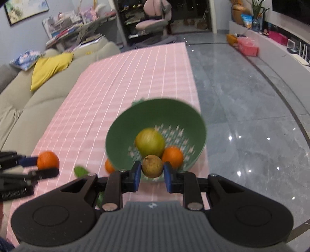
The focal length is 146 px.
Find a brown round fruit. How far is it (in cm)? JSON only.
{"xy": [152, 166], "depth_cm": 13.3}
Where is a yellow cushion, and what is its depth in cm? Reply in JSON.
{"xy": [51, 67], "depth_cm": 100.2}
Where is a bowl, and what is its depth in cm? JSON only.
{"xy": [155, 114], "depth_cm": 35.5}
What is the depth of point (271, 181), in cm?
53.3
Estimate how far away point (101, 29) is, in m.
2.123
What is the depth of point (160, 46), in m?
0.813
